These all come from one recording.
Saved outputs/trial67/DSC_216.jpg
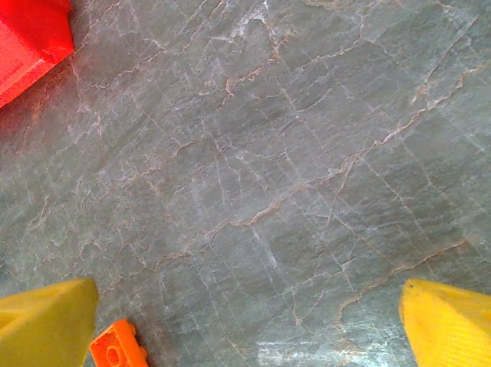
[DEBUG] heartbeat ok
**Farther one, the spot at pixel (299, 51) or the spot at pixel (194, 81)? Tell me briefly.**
The spot at pixel (194, 81) sits farther back.

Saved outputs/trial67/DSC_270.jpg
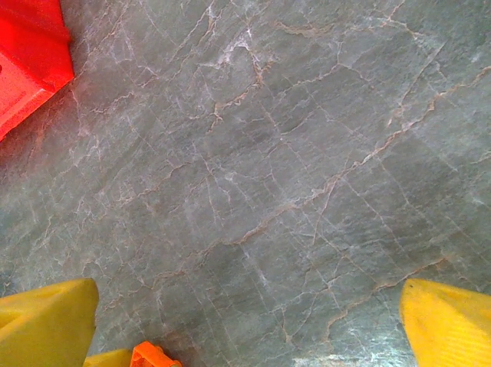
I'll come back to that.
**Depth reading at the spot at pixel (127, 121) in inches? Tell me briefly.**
Around 8.0 in.

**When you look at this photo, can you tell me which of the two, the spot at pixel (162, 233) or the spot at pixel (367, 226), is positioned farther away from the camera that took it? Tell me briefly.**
It would be the spot at pixel (162, 233).

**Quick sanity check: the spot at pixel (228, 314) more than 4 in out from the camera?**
Yes

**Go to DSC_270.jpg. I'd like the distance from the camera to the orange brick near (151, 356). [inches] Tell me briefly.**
7.0 in, roughly.

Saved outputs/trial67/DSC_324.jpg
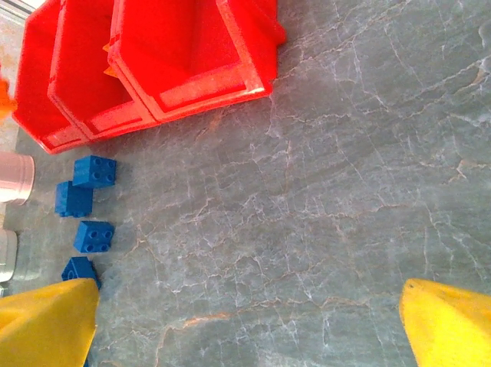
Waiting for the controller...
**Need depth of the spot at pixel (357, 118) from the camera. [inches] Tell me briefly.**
The depth is 7.9 in.

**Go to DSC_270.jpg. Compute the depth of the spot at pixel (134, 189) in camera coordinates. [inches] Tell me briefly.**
7.8 in.

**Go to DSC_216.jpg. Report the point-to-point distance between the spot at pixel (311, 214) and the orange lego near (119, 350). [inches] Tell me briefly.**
Around 5.8 in.

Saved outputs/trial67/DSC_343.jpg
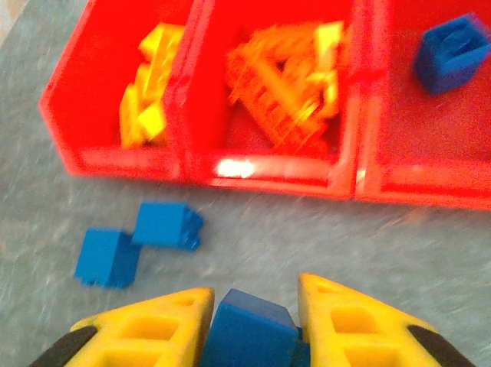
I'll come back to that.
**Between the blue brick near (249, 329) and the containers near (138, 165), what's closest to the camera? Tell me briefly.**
That's the blue brick.

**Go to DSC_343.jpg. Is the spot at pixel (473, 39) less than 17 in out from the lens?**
Yes

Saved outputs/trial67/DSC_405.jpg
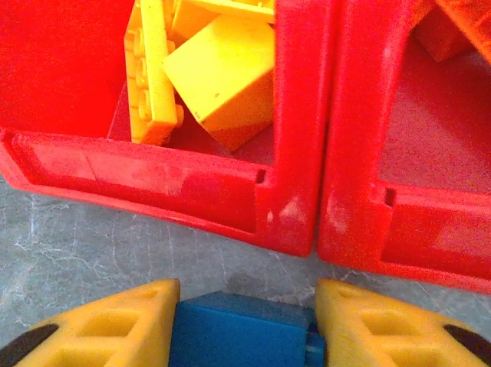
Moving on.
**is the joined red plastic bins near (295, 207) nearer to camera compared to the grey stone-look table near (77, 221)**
Yes

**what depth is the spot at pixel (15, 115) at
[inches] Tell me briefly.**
The camera is 4.2 in from the spot at pixel (15, 115).

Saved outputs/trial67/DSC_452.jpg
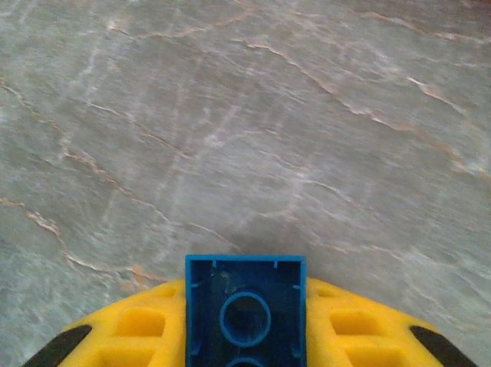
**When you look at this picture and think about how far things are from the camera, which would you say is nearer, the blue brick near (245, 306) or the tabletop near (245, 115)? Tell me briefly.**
The blue brick.

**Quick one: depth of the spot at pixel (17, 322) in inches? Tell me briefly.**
Around 4.0 in.

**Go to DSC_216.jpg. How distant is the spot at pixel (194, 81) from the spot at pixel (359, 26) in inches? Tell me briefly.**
Roughly 3.5 in in a straight line.

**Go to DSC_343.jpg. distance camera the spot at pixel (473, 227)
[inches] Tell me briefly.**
Somewhere near 7.8 in.

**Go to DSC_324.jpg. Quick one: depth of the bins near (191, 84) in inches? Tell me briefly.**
It's about 9.3 in away.

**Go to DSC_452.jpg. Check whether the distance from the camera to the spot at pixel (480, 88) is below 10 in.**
Yes

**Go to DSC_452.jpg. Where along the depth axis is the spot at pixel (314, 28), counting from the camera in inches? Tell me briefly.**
I'd say 4.8 in.

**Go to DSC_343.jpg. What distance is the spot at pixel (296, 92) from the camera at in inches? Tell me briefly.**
That's 9.2 in.

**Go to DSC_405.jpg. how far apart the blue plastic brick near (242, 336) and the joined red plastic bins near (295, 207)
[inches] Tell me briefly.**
I'd say 1.6 in.

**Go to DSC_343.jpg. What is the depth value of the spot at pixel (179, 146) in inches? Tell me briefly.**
Depth: 8.4 in.

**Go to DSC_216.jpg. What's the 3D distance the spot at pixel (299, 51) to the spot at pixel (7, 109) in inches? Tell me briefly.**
About 11.1 in.

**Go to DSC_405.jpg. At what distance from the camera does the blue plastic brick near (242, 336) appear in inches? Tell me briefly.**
Depth: 3.2 in.

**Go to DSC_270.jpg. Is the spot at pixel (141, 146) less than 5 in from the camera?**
No

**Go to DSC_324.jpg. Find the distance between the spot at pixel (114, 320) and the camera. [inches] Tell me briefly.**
It's roughly 12.8 in from the lens.

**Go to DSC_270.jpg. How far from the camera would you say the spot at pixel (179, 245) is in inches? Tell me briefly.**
That's 7.0 in.

